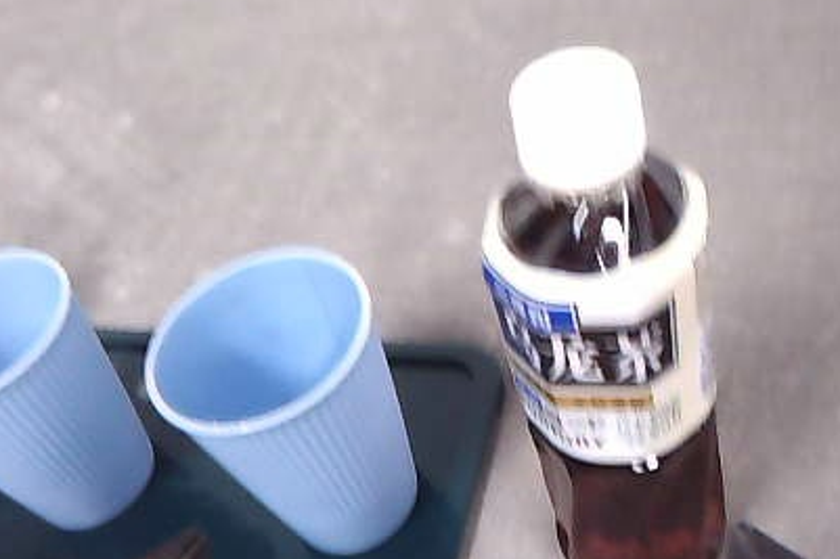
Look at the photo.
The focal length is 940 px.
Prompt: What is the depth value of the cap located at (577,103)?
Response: about 0.218 m

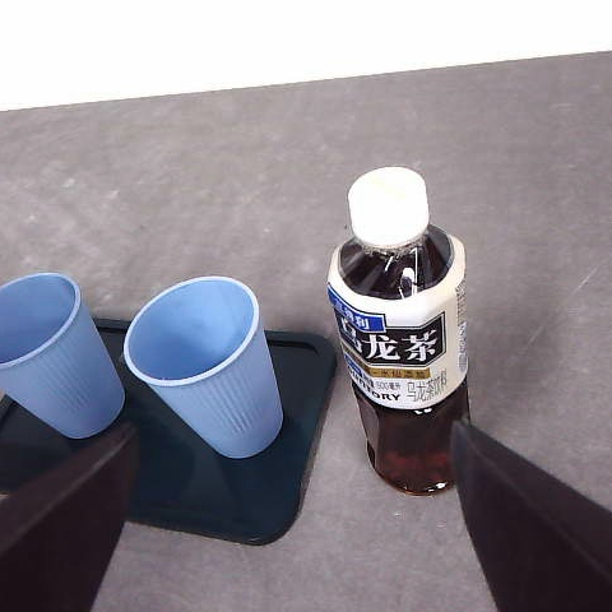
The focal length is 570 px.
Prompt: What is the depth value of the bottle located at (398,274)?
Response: about 0.231 m

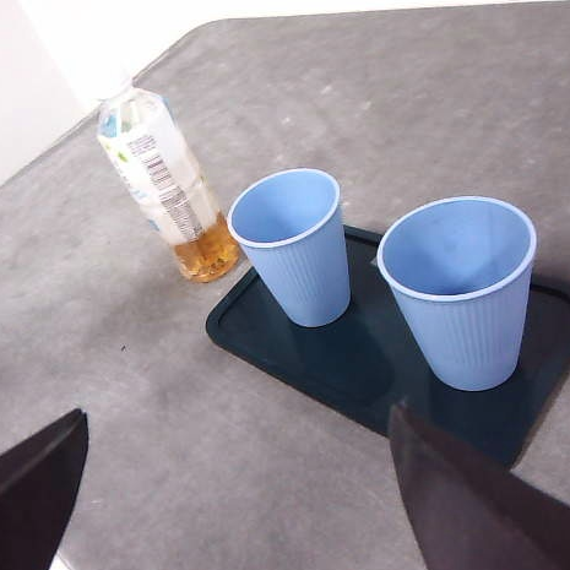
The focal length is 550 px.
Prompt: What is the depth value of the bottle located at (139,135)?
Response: about 0.412 m

